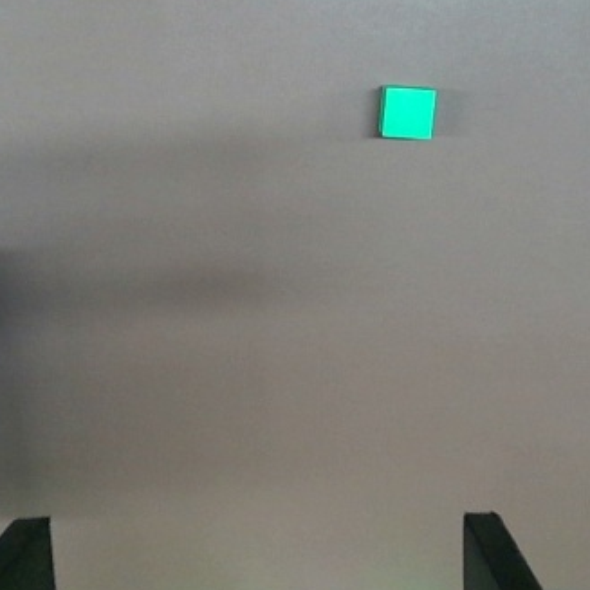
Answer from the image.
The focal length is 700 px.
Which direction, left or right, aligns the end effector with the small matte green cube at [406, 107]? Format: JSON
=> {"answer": "right"}
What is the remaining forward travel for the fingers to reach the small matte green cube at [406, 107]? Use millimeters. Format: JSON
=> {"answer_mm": 354}
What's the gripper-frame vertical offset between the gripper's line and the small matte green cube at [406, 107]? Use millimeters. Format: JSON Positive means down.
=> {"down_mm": -137}
